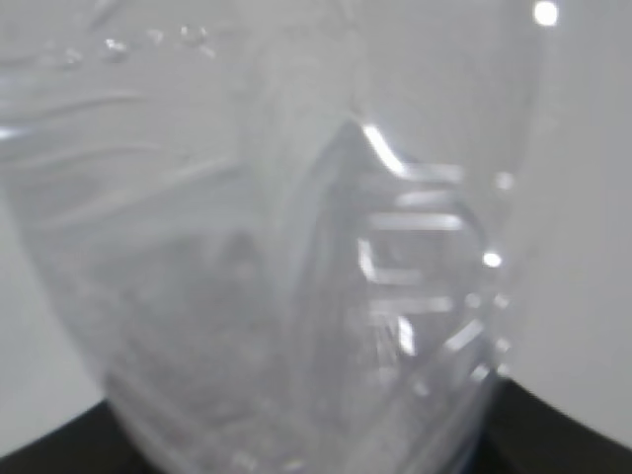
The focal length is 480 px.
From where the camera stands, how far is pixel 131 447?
6.4 centimetres

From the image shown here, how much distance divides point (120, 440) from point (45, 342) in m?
0.288

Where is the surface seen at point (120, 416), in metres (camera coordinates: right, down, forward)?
(-0.029, 0.029, 0.072)

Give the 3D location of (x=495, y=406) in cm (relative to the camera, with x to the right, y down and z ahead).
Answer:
(2.7, 2.8, 7.4)

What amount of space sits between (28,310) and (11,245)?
42 mm

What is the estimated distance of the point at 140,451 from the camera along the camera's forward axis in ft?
0.208

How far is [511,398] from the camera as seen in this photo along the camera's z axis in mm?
77

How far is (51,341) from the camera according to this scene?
0.314m

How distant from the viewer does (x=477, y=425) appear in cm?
7.0

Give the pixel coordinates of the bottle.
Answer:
[277,248]

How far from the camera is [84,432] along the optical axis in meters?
0.069

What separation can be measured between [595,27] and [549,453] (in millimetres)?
392

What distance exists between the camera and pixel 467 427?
70 mm

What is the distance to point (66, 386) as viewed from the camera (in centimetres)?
32.6
